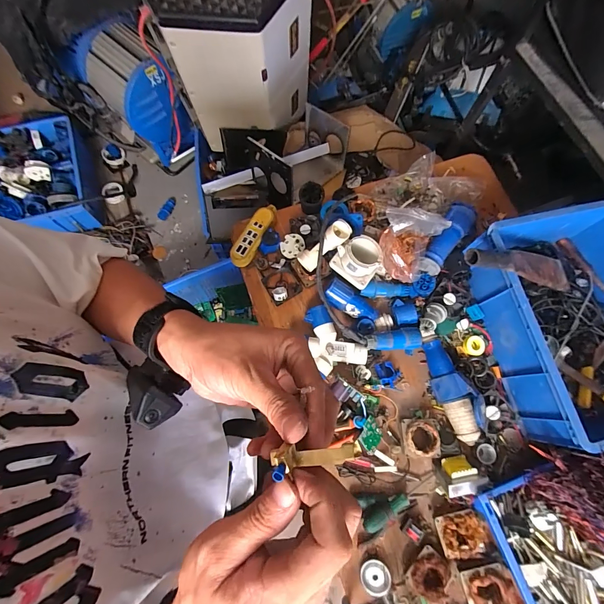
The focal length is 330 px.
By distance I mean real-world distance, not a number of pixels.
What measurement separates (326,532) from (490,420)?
73.0 centimetres

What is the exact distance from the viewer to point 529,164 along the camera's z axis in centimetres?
159.5

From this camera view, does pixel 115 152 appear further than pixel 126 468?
Yes

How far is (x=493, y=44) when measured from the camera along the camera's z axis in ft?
4.141

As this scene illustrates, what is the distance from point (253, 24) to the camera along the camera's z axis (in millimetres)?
863

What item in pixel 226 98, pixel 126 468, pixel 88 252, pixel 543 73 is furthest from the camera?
pixel 226 98

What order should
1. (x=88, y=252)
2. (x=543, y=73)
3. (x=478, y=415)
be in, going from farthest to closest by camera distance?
(x=543, y=73) > (x=478, y=415) > (x=88, y=252)

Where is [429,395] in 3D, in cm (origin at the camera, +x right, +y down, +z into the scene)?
(31.2, 22.8, 80.1)

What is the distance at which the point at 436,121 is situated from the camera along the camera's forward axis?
4.711 ft

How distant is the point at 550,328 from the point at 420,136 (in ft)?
3.541

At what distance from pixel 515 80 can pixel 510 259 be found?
1203 mm

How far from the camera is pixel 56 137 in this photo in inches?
61.06

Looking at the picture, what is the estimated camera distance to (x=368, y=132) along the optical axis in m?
1.327

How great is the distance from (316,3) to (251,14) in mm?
569

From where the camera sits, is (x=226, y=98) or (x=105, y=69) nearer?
(x=226, y=98)

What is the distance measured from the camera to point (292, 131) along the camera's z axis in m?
1.294

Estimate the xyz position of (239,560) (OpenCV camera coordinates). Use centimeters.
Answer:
(-3.2, 13.5, 17.1)

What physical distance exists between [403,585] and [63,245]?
0.880 metres

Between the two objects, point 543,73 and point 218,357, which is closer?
point 218,357

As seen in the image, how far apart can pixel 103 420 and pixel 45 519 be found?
7.7 cm

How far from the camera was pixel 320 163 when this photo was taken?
1.311 m

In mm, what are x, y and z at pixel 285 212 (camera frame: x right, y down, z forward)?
(-47, -249, 918)

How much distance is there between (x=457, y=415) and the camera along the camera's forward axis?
0.729m
